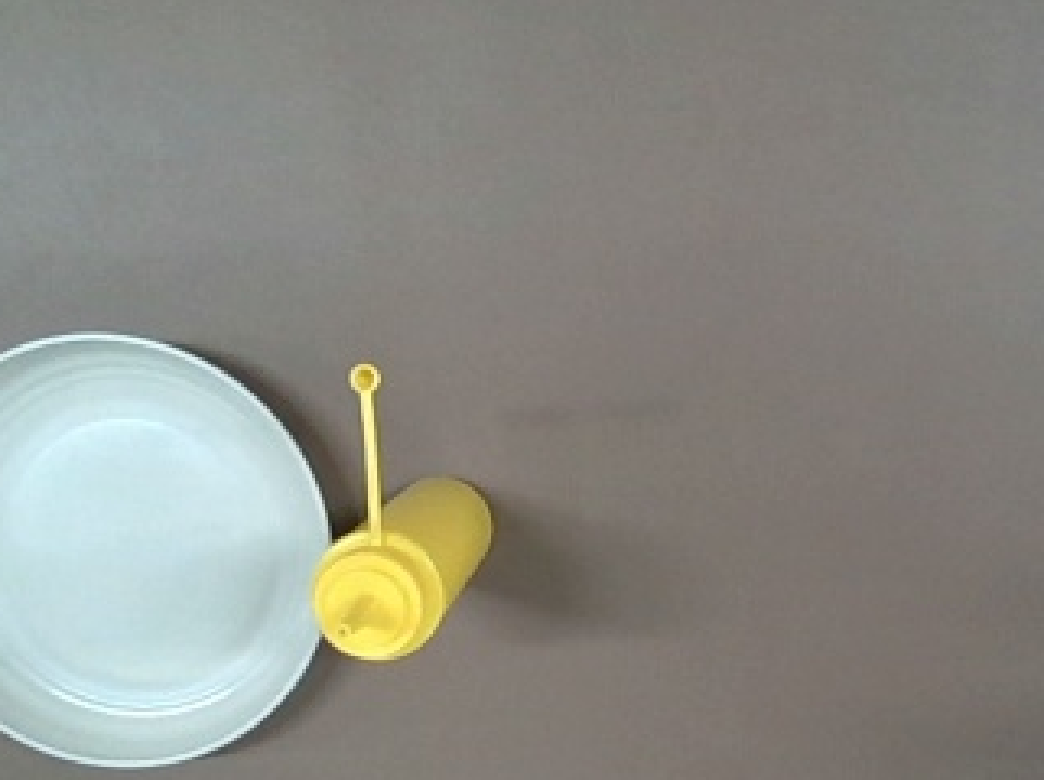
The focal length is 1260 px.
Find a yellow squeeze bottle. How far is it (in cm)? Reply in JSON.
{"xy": [408, 573], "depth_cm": 43.1}
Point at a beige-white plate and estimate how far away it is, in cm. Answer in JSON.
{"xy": [108, 554], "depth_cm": 57.7}
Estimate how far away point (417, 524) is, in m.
0.466
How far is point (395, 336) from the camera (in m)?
0.565
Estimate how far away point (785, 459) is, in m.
0.573
